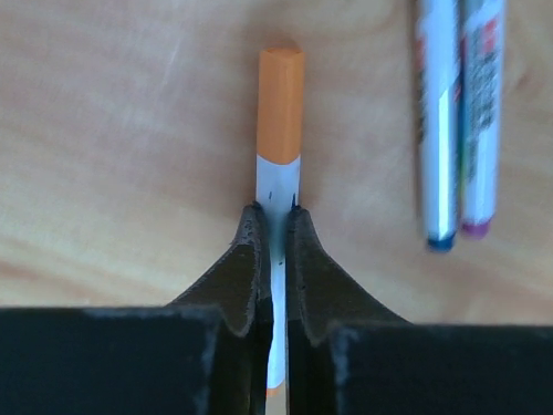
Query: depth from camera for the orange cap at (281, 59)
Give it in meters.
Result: Its depth is about 0.124m.
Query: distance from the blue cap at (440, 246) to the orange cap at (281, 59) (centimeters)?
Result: Close to 7.6cm.
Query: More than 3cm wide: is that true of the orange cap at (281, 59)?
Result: no
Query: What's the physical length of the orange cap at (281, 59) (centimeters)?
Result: around 3.1cm
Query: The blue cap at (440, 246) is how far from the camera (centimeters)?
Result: 14.9cm, roughly.
